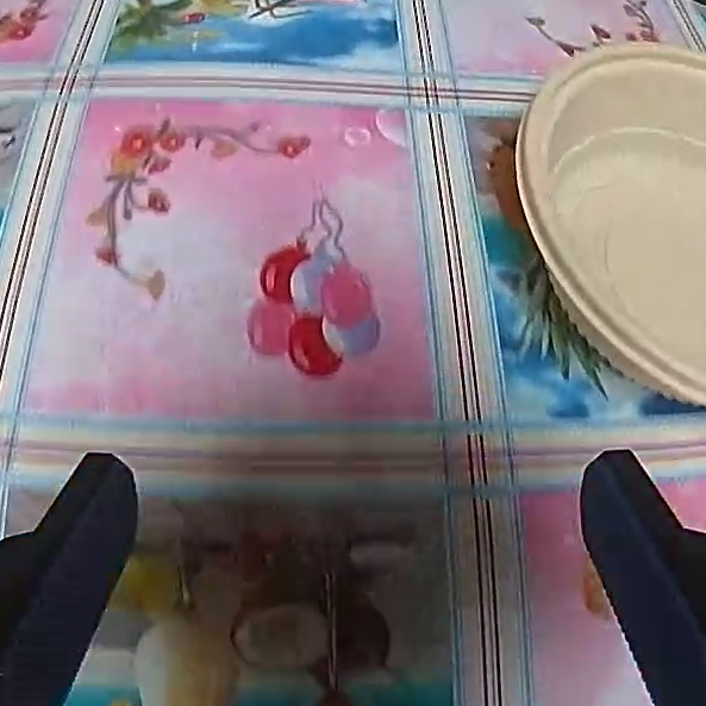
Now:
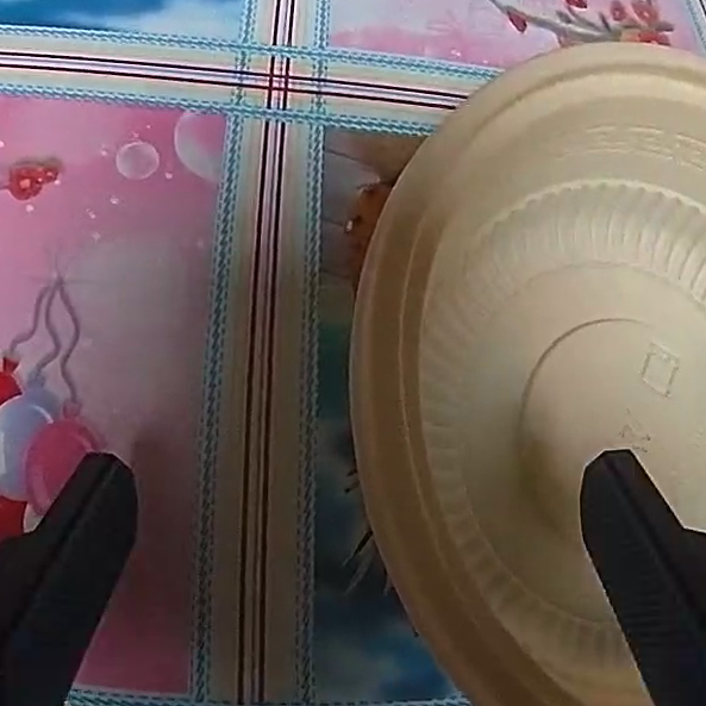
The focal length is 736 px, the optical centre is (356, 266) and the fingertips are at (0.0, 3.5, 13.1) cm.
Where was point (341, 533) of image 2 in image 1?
[513, 323]
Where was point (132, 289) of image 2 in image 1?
[368, 202]
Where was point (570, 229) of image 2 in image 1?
[616, 158]
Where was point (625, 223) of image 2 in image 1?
[650, 155]
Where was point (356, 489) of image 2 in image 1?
[519, 298]
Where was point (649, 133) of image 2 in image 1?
[655, 96]
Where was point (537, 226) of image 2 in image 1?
[596, 156]
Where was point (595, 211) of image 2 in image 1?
[630, 147]
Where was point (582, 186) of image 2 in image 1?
[621, 131]
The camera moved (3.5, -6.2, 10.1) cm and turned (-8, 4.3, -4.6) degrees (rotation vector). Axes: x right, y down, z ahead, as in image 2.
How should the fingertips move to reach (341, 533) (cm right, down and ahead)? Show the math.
Same point in image 1: (513, 323)
Lens distortion: small
Corrected for the turn = (513, 323) rotated by (8, -4.3, 4.6) degrees = (455, 230)
Shift in y = 230 - 533 = -303 px
Pixels from centre = 230 - 266 = -36 px
Depth = (focal length * move down - pixels from centre * move ahead) / shift = (736 * (-6.2) - (-36) * 10.1) / (-303) = (-4563.2 - (-363.6)) / (-303) = -4199.6 / (-303) = 13.9 cm
Right of the camera ≈ -0.3 cm
Down from the camera ≈ 5.3 cm
Offset = (right, down, depth) - fingertips = (-0.3, 5.3, 13.9) - (0.0, 3.5, 13.1) = (-0.3, 1.8, 0.8) cm
Between the fingers? no
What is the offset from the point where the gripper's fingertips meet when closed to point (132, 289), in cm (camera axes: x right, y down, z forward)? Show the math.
Same point in image 1: (368, 202)
Lens distortion: small
Corrected for the turn = (368, 202) rotated by (8, -4.3, 4.6) degrees = (322, 95)
Shift in y = 95 - 289 = -194 px
Pixels from centre = 95 - 266 = -171 px
Depth = (focal length * move down - pixels from centre * move ahead) / shift = (736 * (-6.2) - (-171) * 10.1) / (-194) = (-4563.2 - (-1727.1)) / (-194) = -2836.1 / (-194) = 14.6 cm
Right of the camera ≈ -4.6 cm
Down from the camera ≈ 0.5 cm
Offset = (right, down, depth) - fingertips = (-4.6, 0.5, 14.6) - (0.0, 3.5, 13.1) = (-4.6, -3.0, 1.5) cm
Between the fingers? no
